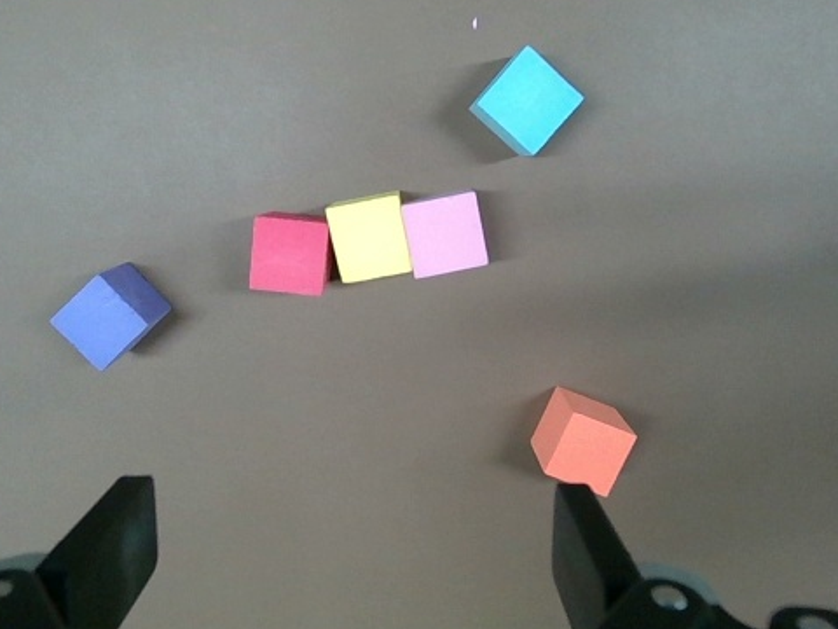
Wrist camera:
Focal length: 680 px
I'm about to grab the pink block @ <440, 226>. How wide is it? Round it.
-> 2 inches
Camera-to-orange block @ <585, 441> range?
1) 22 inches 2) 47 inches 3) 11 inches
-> 1)
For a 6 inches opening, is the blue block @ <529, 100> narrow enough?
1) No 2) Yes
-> 2)
